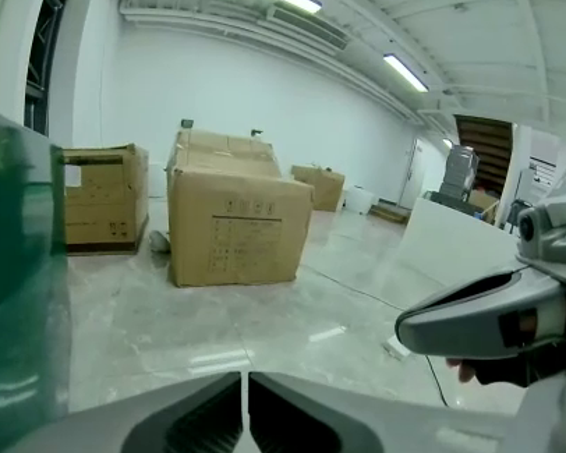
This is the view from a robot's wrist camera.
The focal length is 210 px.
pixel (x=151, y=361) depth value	39.4 cm
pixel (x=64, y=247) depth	37.0 cm
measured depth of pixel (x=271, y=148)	121.0 cm
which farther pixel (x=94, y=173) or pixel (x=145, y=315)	pixel (x=94, y=173)
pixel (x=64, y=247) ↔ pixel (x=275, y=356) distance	65.9 cm
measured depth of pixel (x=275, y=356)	53.3 cm
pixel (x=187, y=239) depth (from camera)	68.7 cm
